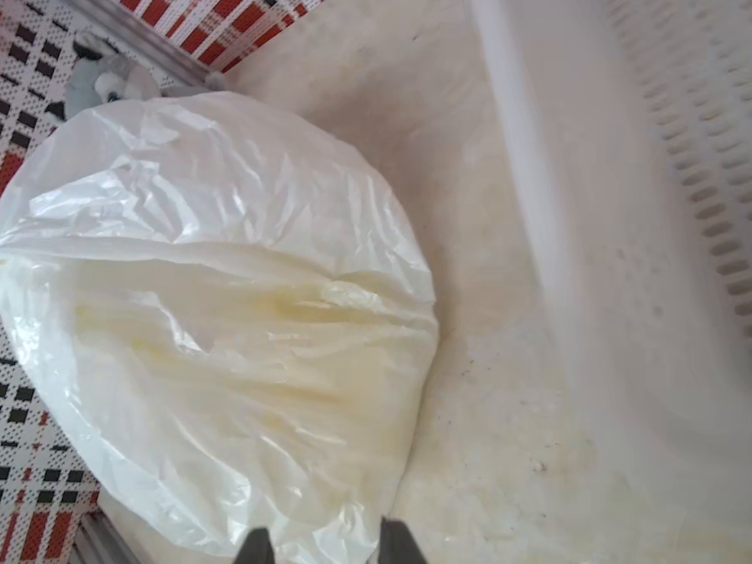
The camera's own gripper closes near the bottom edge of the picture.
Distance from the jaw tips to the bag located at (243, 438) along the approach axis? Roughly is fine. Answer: 0.11 m forward.
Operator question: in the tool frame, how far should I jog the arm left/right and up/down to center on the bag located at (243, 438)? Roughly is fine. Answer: You'd move 0.04 m to the left and 0.07 m down.
